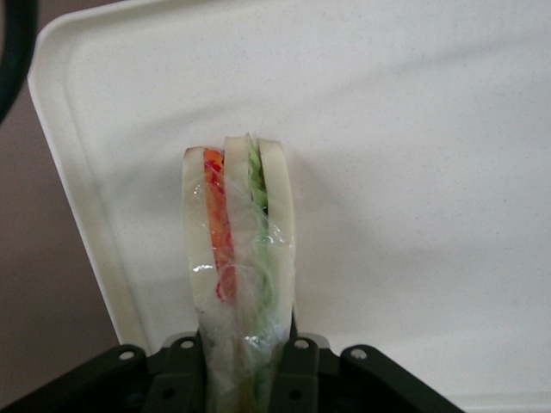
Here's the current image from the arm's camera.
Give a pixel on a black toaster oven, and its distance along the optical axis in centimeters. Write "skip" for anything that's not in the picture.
skip
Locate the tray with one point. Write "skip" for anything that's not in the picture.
column 413, row 113
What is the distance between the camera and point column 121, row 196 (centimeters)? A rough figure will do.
19
